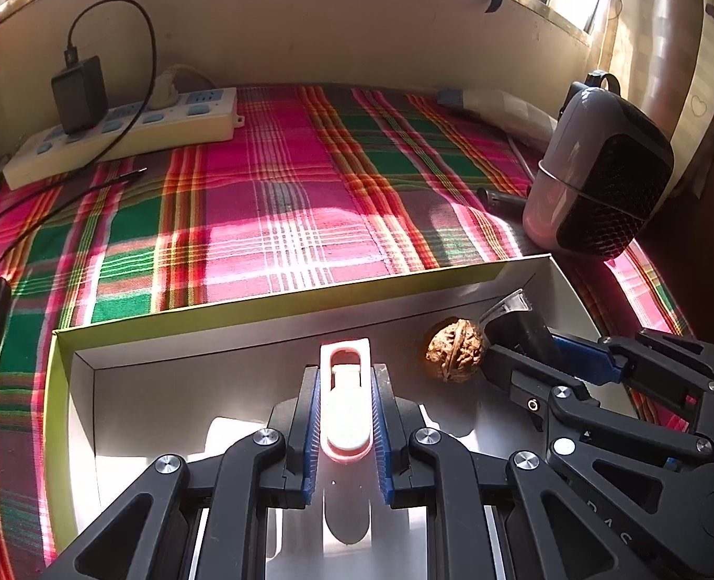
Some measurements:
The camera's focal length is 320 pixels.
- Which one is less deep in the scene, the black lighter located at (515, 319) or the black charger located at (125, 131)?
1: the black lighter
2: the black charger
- 1: the black lighter
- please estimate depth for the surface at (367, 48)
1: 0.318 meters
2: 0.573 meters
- 1: 0.318 meters
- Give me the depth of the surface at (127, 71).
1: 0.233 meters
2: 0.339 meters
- 1: 0.233 meters
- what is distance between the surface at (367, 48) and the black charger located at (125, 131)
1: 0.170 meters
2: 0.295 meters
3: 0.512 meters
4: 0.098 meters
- 2: 0.295 meters
